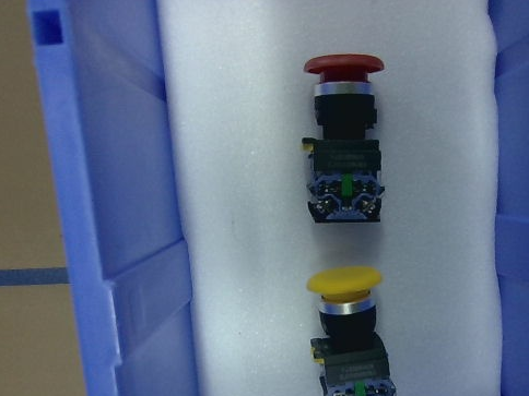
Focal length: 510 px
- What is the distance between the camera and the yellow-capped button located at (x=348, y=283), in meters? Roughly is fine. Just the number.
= 0.25
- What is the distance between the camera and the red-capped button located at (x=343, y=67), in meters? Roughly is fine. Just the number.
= 0.23
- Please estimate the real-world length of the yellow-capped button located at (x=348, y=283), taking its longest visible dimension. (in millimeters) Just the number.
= 35
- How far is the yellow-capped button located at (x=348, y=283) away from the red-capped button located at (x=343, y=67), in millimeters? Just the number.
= 102
